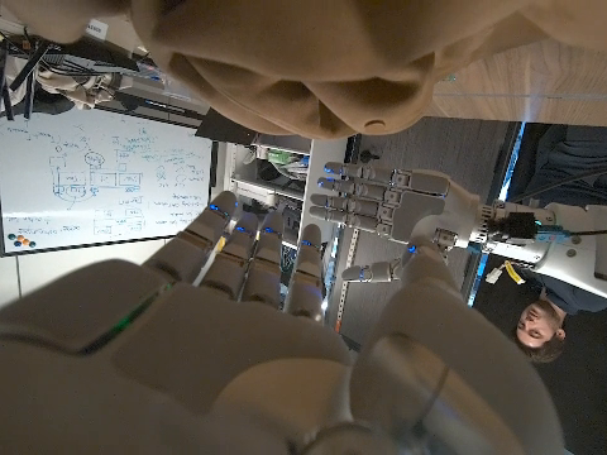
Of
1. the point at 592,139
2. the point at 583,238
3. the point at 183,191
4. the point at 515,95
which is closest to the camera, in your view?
the point at 583,238

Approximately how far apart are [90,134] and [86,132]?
0.068 ft

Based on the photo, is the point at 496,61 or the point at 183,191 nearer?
the point at 496,61

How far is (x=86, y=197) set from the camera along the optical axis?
5.653ft

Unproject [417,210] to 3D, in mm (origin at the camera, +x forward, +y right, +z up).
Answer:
(265, 111, 15)

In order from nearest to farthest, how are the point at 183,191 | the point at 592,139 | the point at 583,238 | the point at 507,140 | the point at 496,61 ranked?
the point at 583,238 → the point at 496,61 → the point at 592,139 → the point at 507,140 → the point at 183,191

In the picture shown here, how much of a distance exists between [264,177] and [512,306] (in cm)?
196.9

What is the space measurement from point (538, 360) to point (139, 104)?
8.804 ft

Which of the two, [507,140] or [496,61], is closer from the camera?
[496,61]

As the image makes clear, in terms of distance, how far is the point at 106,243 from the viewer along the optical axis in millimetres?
1863

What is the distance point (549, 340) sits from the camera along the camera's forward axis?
1.415m

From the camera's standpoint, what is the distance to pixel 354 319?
2263mm

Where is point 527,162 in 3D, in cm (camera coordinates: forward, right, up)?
(130.0, 107.6, 28.7)

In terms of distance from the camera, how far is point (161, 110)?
191.7 centimetres

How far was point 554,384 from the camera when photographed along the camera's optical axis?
148.1 cm

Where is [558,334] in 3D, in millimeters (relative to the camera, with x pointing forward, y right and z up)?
(1390, 1331, -516)

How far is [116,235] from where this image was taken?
74.57 inches

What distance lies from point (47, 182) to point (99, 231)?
0.357m

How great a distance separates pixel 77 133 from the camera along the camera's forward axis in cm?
162.0

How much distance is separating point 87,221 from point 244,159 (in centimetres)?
118.8

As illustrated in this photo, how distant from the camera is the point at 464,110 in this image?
0.628 metres

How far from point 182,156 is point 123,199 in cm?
46.7

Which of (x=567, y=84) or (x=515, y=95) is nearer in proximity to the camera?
(x=567, y=84)
